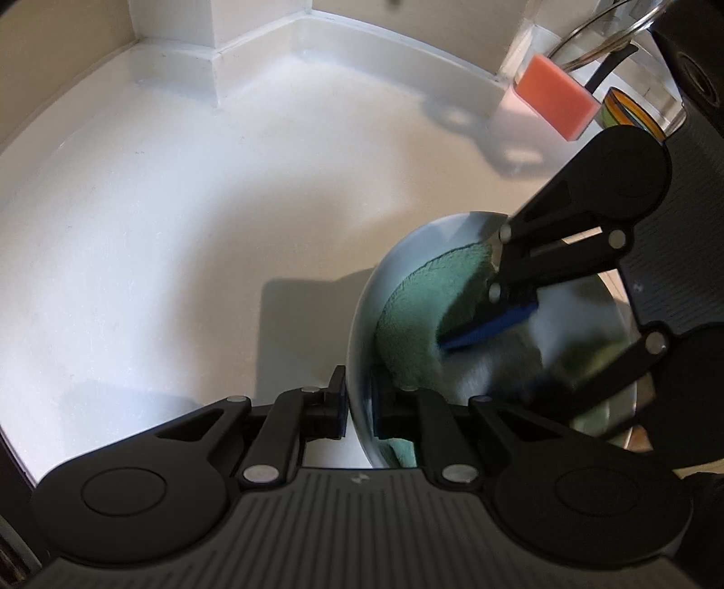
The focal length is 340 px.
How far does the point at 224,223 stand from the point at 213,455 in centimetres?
19.2

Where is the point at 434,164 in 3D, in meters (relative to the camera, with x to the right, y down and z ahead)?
(0.060, -0.121, 0.273)

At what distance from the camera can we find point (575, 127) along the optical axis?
30.1 centimetres

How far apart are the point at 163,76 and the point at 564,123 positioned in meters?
0.45

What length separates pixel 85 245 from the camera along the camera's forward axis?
0.20m

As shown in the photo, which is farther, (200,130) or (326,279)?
(200,130)

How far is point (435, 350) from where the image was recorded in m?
0.17

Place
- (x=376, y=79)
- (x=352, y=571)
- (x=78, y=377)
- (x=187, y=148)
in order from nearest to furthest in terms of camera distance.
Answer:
(x=352, y=571) < (x=78, y=377) < (x=187, y=148) < (x=376, y=79)

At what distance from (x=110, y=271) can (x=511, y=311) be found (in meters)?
0.26

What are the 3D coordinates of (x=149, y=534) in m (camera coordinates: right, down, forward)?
(-0.037, 0.039, 0.039)

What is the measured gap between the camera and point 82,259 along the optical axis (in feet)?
0.64

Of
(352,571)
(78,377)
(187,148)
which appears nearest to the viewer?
(352,571)

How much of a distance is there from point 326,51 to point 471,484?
37.4 cm

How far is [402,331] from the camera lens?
16.4 cm

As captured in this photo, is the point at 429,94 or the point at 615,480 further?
the point at 429,94

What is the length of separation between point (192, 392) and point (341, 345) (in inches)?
3.74

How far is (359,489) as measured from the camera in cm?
5.8

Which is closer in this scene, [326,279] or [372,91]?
[326,279]

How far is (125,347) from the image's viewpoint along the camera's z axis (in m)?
0.18

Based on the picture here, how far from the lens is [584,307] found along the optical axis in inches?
6.50

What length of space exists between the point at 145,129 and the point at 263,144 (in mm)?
131

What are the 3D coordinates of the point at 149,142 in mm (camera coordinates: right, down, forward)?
(-200, -150, 241)

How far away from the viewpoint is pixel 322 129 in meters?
0.27
